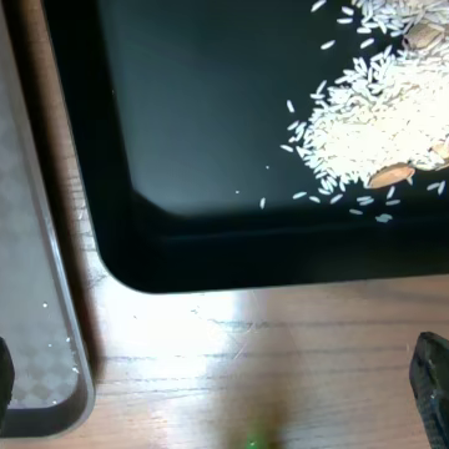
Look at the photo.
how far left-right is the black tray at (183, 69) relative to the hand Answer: left 1.0 cm
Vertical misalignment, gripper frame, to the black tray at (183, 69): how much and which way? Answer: up 5.8 cm
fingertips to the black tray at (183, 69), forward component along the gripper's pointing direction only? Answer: ~13.0 cm
